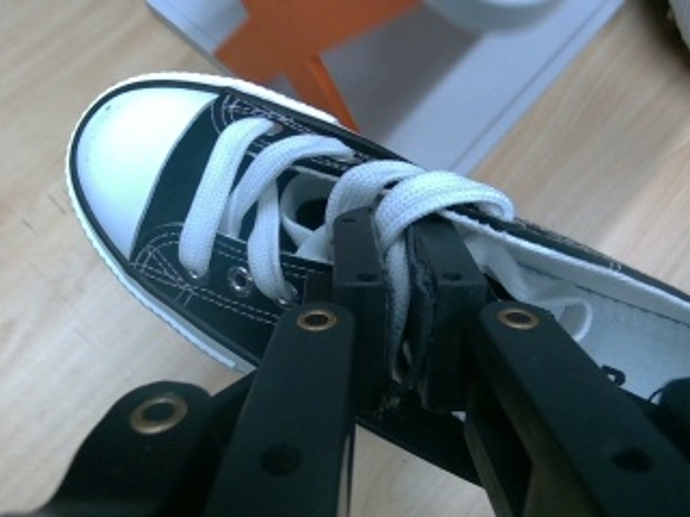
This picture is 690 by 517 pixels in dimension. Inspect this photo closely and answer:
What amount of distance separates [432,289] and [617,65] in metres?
0.322

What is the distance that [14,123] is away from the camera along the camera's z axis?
30.6 centimetres

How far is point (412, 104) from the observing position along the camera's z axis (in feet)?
0.990

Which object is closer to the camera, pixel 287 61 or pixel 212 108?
pixel 212 108

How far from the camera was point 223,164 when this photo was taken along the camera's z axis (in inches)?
5.30

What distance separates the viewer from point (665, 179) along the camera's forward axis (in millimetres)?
297

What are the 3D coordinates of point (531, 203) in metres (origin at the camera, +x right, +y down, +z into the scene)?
(0.118, -0.035, 0.292)

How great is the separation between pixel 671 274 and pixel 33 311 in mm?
383

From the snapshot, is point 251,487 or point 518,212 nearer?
point 251,487

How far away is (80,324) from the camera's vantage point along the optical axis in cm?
27.3

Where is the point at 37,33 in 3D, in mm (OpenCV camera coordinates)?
(-210, -154, 323)

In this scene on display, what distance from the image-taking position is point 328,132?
0.467 ft

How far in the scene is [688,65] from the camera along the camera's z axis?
1.047 feet

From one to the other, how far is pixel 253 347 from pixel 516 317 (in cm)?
7.9

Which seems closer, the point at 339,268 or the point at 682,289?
the point at 339,268

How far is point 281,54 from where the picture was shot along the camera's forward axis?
0.769 feet

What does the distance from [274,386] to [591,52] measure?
35.5cm
